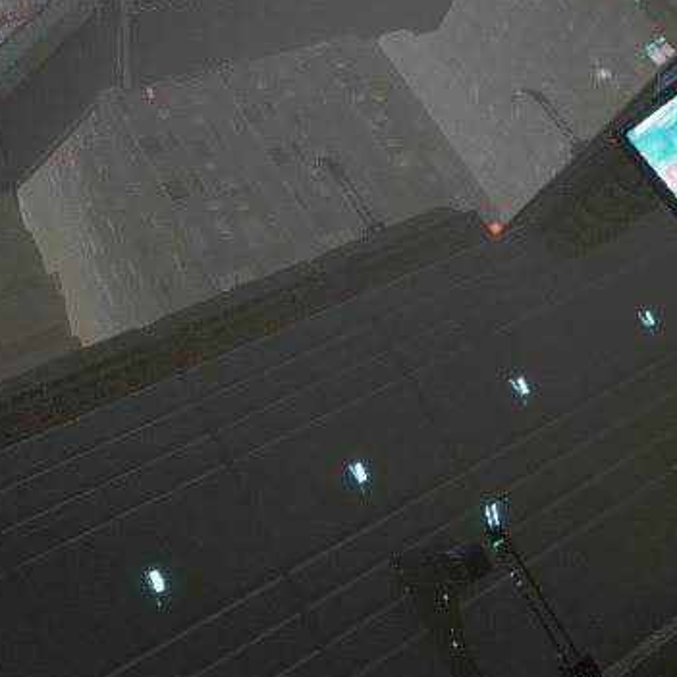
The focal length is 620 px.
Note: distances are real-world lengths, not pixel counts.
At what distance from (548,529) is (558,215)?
9802 millimetres

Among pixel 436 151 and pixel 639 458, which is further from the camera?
pixel 436 151

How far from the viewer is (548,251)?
2235 centimetres

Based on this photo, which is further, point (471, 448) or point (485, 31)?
point (485, 31)

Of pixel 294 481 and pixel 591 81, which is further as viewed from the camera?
pixel 591 81

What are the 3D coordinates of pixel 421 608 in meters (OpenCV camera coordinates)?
(1.97, 6.82, 15.99)

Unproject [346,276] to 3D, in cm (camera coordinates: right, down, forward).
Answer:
(11, -195, 2007)

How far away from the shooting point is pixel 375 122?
36.1 m

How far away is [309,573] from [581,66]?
6267 cm

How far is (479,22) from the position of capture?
71564 mm

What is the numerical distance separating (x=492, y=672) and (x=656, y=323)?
12.7 m

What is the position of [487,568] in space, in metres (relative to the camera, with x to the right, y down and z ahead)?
(2.98, 4.81, 13.52)

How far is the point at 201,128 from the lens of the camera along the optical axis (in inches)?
1346

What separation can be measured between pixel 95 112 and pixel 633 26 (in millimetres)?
48355

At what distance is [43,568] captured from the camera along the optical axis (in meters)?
13.8

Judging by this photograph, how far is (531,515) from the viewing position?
1847cm

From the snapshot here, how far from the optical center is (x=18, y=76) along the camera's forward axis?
20061 mm

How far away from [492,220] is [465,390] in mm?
20506

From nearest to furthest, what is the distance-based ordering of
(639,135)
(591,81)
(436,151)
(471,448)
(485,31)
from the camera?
1. (639,135)
2. (471,448)
3. (436,151)
4. (591,81)
5. (485,31)

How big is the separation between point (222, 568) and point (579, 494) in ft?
34.4

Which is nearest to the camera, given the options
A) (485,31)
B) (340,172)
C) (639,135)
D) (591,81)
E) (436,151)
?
(639,135)

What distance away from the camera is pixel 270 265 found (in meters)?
32.1

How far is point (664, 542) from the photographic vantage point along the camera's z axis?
19519mm
